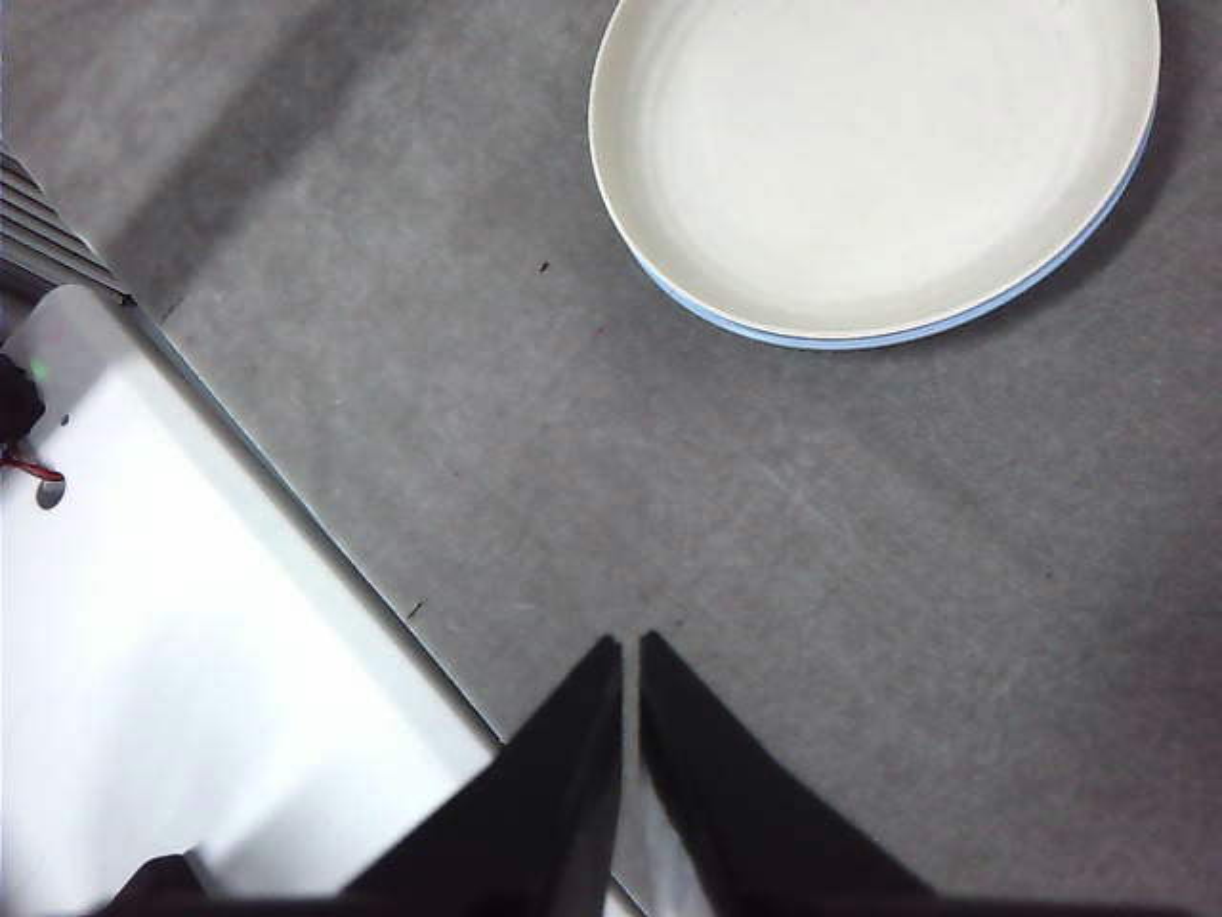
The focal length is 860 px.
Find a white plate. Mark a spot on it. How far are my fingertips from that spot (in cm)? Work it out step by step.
Where the fingertips would meet: at (633, 662), depth ~ 12.3 cm
White plate: at (877, 155), depth ~ 33.2 cm
Ahead = object depth - fingertip depth = 33.2 - 12.3 = 20.9 cm
Right of the fingertips ~ 9.5 cm
Down from the fingertips ~ -14.5 cm
Distance = sqrt(ahead**2 + right**2 + down**2) = sqrt(20.9**2 + 9.5**2 + (-14.5)**2) = 27.2 cm
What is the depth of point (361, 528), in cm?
37.4
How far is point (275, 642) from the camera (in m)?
0.372
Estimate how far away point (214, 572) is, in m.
0.392
